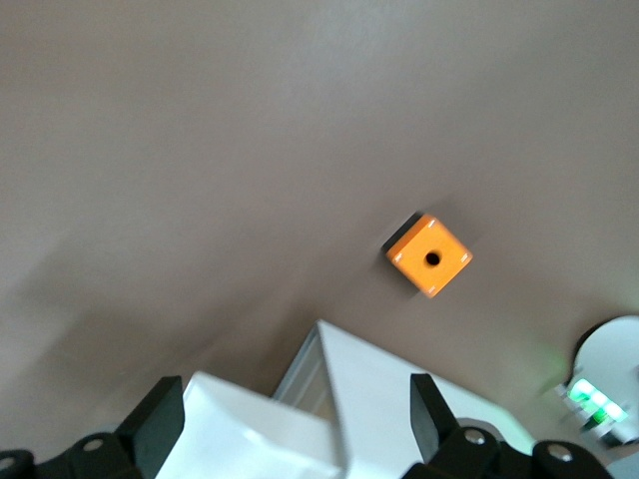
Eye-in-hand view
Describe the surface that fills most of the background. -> It is a plain, smooth, beige-grey surface with soft shadows on it.
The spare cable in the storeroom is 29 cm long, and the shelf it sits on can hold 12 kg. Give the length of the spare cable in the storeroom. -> 29 cm
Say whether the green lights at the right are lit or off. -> The green lights are lit.
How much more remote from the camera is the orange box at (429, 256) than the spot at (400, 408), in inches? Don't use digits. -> three inches
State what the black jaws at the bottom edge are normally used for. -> Gripping and holding objects
